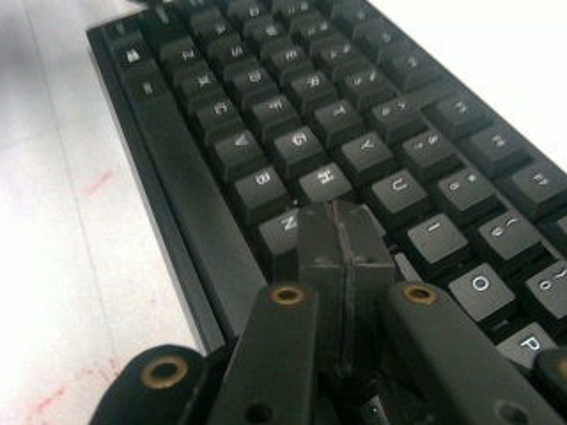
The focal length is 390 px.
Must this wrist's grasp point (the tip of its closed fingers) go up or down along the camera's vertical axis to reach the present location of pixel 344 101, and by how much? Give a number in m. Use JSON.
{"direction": "up", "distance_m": 0.048}

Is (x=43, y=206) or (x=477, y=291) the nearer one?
(x=477, y=291)

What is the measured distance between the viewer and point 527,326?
3.83 inches

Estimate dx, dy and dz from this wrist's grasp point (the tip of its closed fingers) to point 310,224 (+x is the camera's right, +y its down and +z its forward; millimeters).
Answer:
(-6, -4, -23)

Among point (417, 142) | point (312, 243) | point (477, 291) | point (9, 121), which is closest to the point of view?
point (312, 243)

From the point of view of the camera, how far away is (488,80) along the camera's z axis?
0.175 meters

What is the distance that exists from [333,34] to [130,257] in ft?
0.403

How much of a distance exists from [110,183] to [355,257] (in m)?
0.117

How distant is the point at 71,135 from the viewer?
0.557ft

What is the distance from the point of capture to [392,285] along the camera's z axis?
7.2 cm

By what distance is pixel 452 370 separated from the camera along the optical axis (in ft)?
0.170

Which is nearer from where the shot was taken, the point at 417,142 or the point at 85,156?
the point at 417,142

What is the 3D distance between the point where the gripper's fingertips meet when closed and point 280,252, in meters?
0.014

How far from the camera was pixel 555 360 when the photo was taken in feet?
0.181

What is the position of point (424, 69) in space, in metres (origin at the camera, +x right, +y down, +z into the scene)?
(0.056, -0.056, 0.150)

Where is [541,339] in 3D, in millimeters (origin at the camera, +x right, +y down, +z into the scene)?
(66, 32, 95)

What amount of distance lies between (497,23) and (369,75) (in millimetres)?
102

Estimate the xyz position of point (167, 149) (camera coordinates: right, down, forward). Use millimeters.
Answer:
(-42, -23, 140)

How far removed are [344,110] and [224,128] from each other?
0.146ft

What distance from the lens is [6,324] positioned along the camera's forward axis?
128mm

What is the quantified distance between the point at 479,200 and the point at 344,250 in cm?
6.3

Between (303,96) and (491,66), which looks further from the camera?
(491,66)

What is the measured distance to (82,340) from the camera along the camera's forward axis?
0.124m

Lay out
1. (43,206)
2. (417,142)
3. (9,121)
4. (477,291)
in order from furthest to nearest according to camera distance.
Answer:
(9,121)
(43,206)
(417,142)
(477,291)

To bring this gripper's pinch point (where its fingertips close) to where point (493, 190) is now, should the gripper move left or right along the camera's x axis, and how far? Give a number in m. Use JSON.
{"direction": "right", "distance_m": 0.054}

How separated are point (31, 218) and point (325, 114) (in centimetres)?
11.8

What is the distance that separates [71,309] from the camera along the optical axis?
129mm
